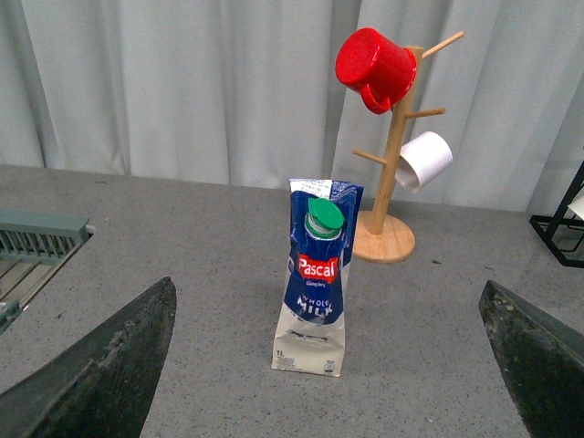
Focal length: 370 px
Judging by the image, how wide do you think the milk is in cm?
5.3
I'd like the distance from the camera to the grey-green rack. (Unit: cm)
60.2
